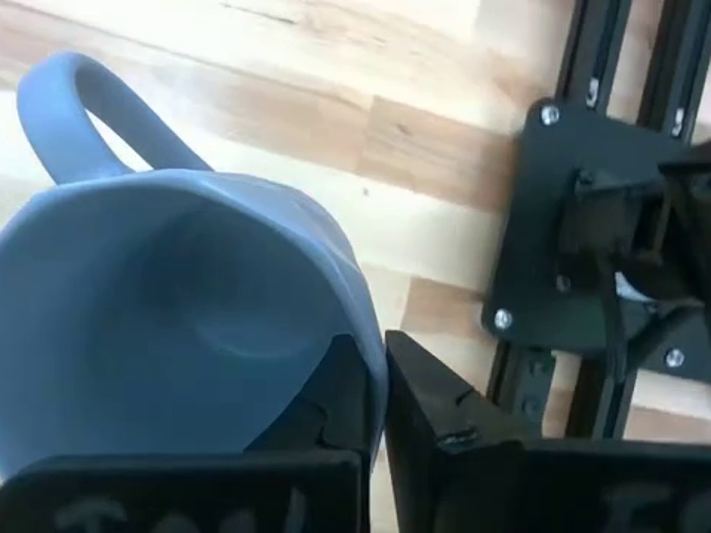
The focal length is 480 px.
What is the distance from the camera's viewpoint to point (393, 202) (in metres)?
0.26

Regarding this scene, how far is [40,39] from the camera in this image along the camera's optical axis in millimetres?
215

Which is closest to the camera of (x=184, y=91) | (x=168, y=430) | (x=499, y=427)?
(x=499, y=427)

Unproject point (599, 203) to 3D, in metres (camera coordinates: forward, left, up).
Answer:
(0.220, -0.107, 0.028)

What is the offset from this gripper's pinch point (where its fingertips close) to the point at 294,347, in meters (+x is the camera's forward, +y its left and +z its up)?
(0.047, 0.022, -0.007)

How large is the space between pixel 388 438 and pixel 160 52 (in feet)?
0.73

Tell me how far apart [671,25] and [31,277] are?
1.112ft

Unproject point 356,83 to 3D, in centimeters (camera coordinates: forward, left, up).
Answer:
(25.4, 0.0, 9.6)

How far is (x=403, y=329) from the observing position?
267mm

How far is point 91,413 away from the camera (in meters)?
0.11

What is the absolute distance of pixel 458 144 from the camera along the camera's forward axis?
270 mm

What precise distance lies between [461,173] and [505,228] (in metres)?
0.04

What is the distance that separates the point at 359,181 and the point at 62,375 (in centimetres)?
18.1

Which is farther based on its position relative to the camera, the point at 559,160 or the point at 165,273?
the point at 559,160

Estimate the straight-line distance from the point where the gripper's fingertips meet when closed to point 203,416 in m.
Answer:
0.05

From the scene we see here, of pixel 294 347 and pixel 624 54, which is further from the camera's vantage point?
pixel 624 54

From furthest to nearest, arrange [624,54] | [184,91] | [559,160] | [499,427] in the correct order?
[624,54]
[559,160]
[184,91]
[499,427]

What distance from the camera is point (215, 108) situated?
237 mm

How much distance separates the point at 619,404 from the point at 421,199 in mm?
164

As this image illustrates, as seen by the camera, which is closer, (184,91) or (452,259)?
(184,91)

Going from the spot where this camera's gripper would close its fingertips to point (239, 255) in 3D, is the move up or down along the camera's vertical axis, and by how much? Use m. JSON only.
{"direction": "up", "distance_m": 0.023}

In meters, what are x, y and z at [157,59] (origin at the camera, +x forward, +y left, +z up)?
(0.229, 0.098, 0.102)

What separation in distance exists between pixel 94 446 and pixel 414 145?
8.37 inches

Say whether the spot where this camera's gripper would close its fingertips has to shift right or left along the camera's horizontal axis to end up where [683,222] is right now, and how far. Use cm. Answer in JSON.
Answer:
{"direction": "right", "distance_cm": 10.5}

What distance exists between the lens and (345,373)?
0.08 m

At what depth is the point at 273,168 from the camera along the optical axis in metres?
0.24

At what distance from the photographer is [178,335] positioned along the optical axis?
0.490 ft
